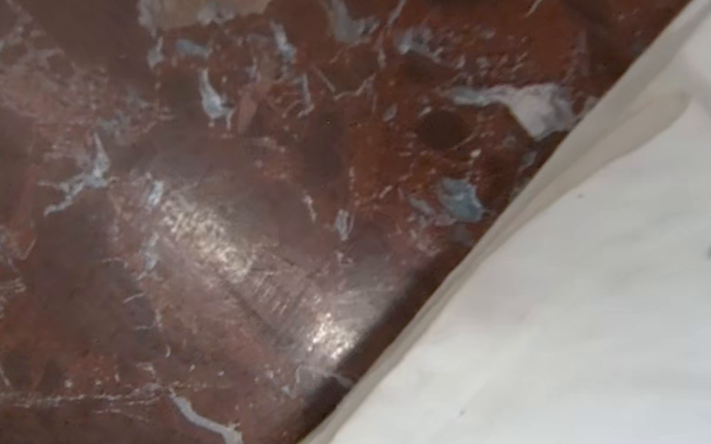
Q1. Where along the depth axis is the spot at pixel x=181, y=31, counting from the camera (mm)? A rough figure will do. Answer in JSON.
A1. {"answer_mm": 121}

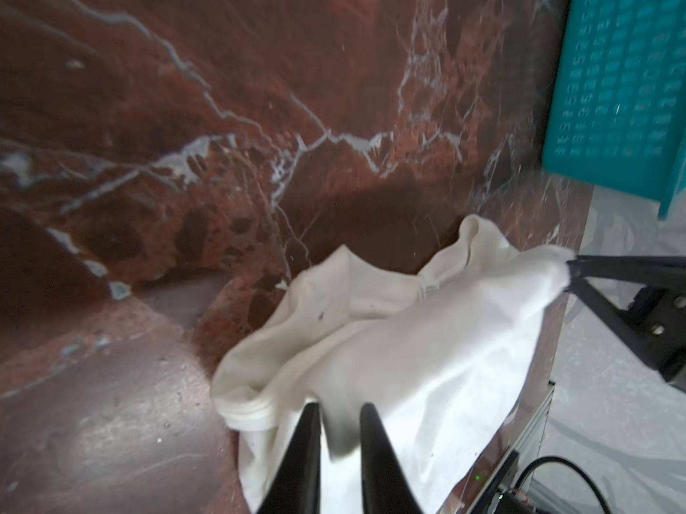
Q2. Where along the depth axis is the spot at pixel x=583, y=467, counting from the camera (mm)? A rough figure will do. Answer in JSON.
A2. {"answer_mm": 659}

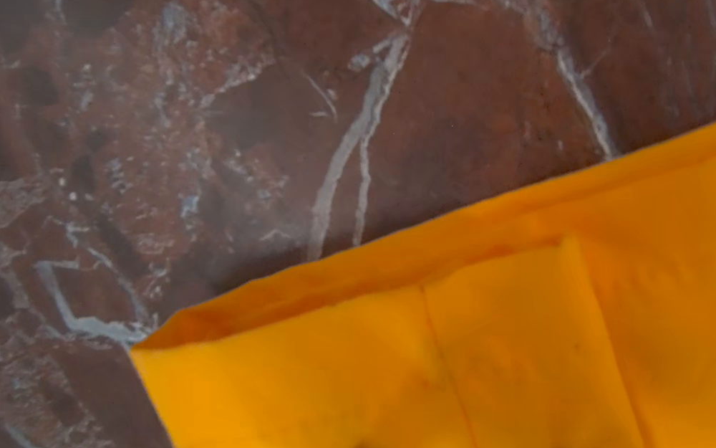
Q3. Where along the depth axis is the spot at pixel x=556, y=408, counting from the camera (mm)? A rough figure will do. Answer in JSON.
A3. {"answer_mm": 93}

